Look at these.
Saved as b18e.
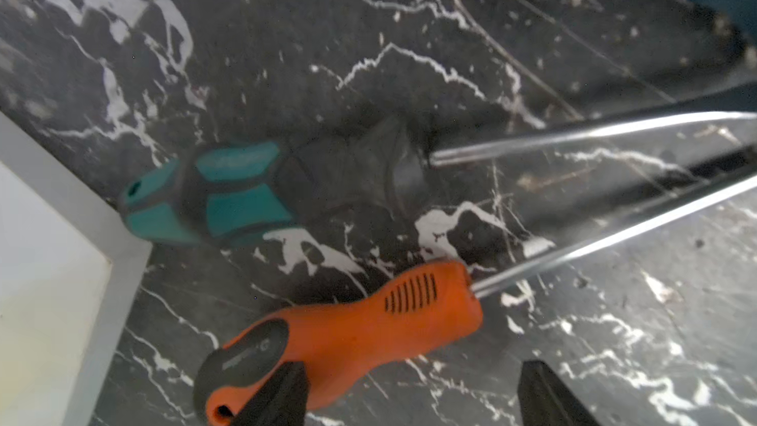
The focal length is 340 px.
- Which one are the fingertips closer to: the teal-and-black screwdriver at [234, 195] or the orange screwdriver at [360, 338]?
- the orange screwdriver
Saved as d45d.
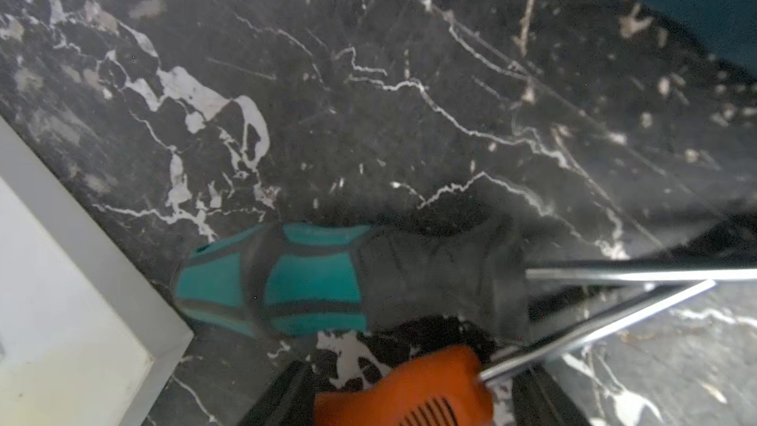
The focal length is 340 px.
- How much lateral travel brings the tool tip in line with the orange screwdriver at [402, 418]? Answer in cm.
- left: 0.3 centimetres
